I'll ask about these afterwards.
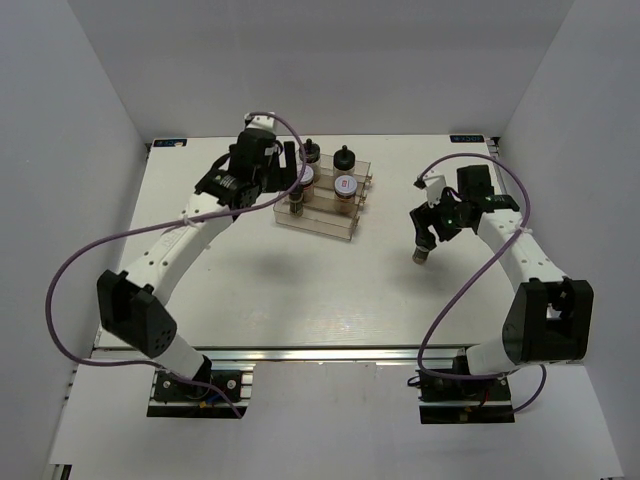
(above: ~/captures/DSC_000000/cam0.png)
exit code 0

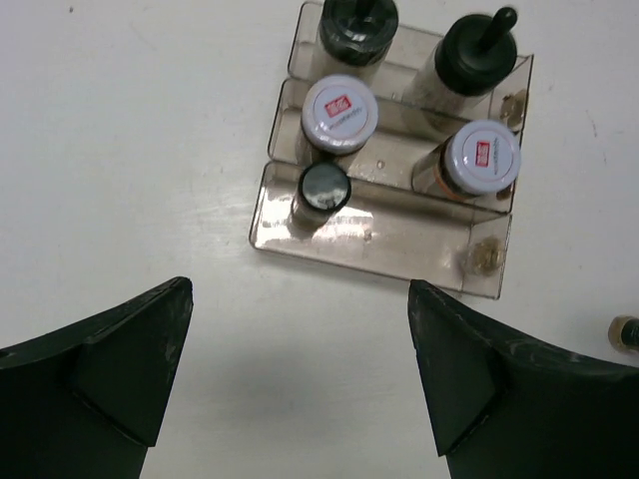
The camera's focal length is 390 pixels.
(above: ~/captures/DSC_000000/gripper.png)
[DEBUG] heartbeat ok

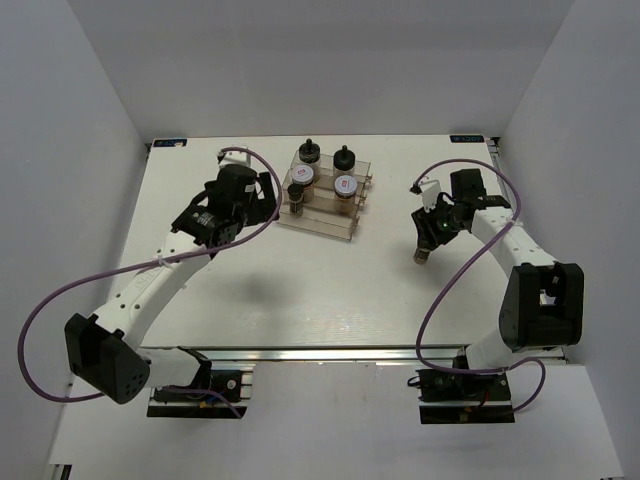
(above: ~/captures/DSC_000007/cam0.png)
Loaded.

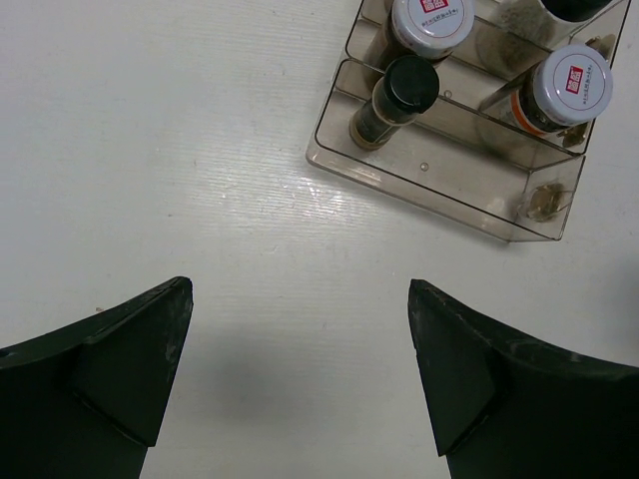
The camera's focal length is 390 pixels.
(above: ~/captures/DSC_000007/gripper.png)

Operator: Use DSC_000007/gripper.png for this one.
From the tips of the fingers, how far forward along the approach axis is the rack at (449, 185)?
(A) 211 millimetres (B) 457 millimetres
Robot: A
